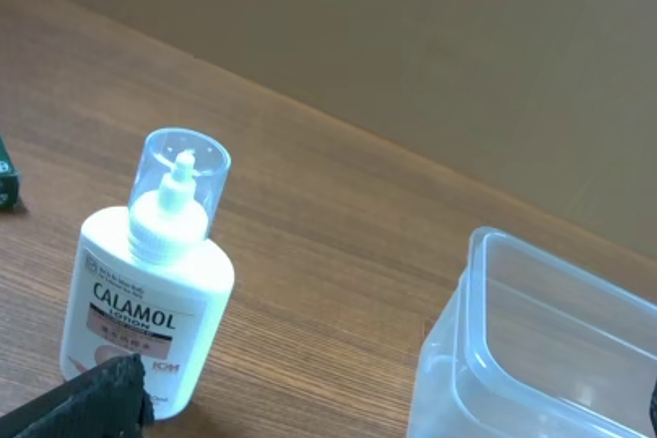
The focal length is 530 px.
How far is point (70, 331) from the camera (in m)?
0.221
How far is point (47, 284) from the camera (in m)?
0.278
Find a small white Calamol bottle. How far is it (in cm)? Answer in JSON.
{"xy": [153, 275], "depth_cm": 19.4}
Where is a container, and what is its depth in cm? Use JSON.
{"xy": [548, 344], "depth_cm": 36.6}
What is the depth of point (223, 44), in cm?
57.5
